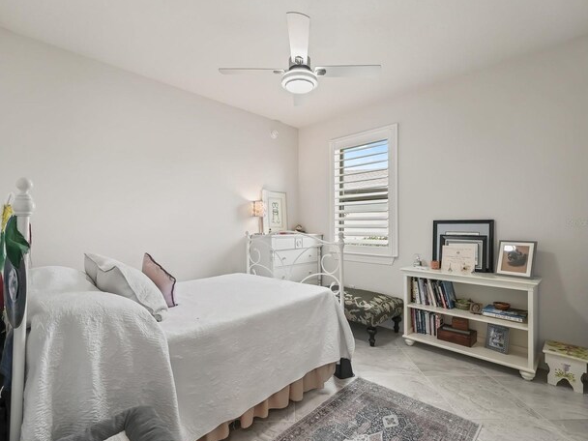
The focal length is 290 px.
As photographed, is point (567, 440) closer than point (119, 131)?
Yes

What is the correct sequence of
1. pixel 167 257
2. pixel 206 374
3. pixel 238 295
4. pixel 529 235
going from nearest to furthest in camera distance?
pixel 206 374
pixel 238 295
pixel 529 235
pixel 167 257

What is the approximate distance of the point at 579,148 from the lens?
7.90ft

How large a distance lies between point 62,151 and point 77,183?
278mm

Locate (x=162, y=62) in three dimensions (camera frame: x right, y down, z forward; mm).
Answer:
(-1208, -1458, 2722)

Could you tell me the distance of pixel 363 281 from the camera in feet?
12.5

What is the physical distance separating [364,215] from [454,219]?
107 centimetres

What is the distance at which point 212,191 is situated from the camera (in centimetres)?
353

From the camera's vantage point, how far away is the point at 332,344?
2.22 metres

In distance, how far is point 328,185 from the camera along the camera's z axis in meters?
4.20

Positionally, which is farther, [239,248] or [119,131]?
[239,248]

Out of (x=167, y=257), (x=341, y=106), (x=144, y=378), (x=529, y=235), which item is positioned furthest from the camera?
(x=341, y=106)

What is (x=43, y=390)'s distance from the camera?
1.00 meters

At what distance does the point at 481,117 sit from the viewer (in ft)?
9.59

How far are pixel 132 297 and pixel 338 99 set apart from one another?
3038 millimetres

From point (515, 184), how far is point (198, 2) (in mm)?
3010

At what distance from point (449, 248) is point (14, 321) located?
126 inches

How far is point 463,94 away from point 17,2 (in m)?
3.74

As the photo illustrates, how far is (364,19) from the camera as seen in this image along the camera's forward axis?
2.18m

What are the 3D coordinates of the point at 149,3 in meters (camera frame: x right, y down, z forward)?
(-0.98, -1.47, 2.01)

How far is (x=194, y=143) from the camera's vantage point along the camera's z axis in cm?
338

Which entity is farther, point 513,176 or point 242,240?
point 242,240

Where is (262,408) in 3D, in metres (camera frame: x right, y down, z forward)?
(-0.19, 1.17, 1.82)
